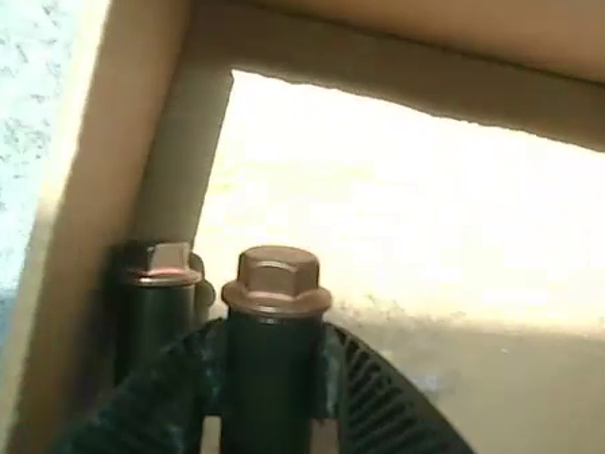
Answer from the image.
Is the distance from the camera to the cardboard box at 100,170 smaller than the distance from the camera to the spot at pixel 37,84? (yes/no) Yes
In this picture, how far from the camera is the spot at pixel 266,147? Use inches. Approximately 6.2 in.
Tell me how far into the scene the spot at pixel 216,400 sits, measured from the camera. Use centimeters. Its depth is about 11.3 cm.
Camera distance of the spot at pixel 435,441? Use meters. Roughly 0.091 m.
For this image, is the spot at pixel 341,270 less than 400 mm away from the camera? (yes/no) Yes
